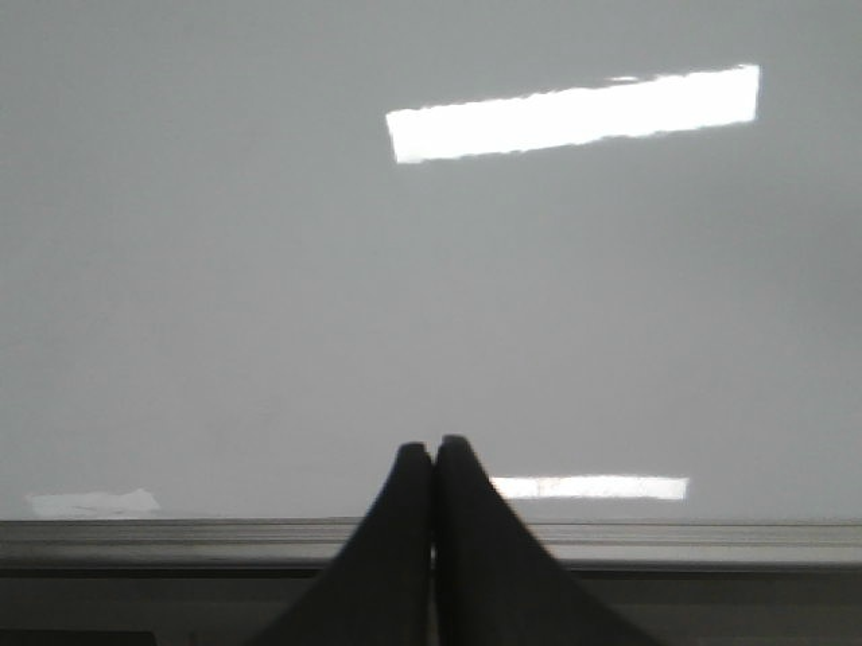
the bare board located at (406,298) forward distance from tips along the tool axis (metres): 0.209
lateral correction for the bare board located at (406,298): left
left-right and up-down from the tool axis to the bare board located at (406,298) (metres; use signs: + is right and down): -0.013, 0.039
